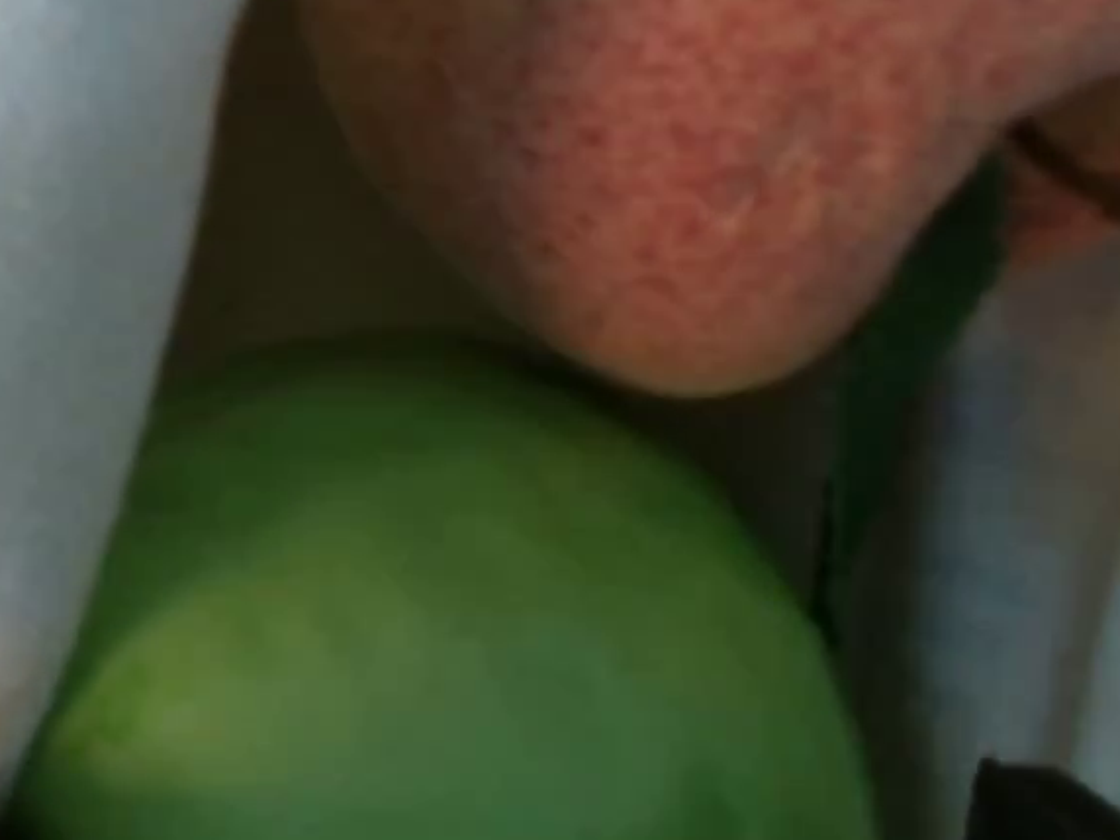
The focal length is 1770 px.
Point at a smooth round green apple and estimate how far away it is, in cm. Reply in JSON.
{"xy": [437, 811], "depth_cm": 10.4}
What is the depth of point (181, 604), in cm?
10.9
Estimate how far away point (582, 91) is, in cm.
10.5
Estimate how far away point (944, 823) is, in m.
0.144
